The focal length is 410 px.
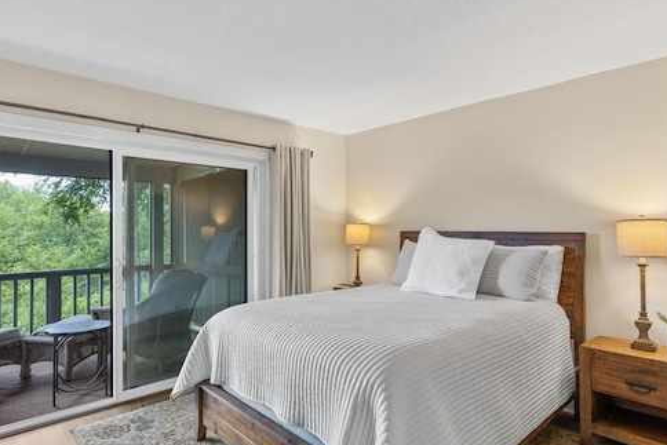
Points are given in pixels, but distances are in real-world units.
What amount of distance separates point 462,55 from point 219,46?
1.54 meters

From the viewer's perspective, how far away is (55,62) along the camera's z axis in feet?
8.75

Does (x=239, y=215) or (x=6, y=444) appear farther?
(x=239, y=215)

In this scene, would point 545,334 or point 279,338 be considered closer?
point 279,338

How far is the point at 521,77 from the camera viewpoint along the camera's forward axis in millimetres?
3009

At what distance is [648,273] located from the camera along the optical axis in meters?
2.67

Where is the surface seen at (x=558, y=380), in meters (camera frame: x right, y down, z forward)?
(1.36, 0.96, 2.48)

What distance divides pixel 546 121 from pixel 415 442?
2698 mm

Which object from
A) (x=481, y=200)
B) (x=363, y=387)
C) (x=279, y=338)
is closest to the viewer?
(x=363, y=387)

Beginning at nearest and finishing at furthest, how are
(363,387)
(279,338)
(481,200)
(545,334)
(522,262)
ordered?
(363,387), (279,338), (545,334), (522,262), (481,200)

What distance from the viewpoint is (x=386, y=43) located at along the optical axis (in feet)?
8.06

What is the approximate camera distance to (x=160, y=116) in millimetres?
3322

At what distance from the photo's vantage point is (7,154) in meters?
3.10

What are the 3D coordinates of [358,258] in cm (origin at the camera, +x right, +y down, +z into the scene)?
(28, 40, 457)

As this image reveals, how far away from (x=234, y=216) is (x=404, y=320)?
2.30 m

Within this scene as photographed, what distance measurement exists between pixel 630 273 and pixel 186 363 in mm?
2943

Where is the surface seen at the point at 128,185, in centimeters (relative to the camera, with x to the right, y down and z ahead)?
(-163, -30, 322)

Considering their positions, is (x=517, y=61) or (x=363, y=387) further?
(x=517, y=61)

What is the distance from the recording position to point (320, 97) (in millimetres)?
3439

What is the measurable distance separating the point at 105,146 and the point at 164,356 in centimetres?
179

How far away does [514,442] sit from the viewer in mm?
2008

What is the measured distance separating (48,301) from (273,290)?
228cm

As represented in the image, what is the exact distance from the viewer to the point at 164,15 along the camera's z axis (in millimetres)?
2120
